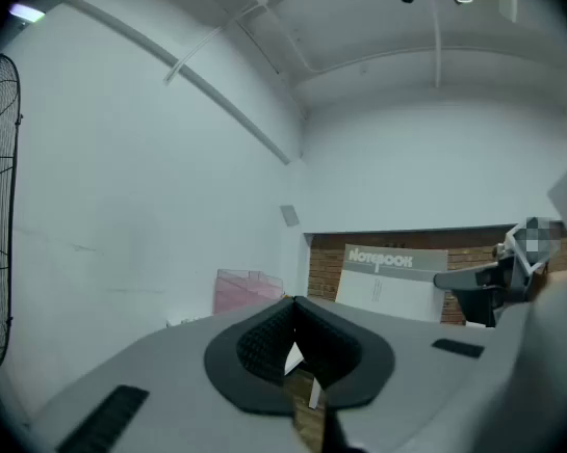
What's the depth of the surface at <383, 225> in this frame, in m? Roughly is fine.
~1.05 m.
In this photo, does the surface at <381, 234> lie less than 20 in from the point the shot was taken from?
No.
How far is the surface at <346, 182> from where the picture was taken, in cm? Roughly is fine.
~128 cm.
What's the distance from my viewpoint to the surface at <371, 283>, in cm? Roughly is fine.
~27 cm.
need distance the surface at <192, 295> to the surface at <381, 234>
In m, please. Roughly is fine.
~1.39 m.
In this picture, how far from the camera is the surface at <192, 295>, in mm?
~737 mm.
